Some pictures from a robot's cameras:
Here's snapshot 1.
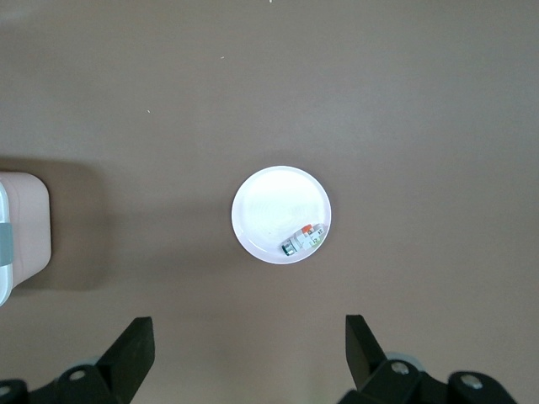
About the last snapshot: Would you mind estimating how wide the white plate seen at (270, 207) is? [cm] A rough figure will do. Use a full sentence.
The width of the white plate seen at (270, 207) is 19 centimeters.
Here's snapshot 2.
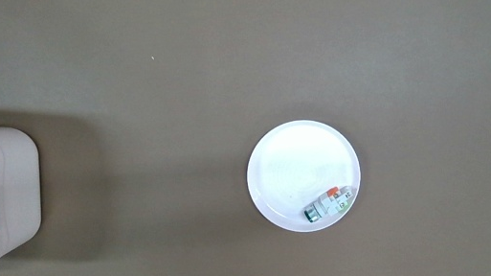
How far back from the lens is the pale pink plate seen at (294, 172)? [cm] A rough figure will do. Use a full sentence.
The estimated depth of the pale pink plate seen at (294, 172) from the camera is 62 centimeters.
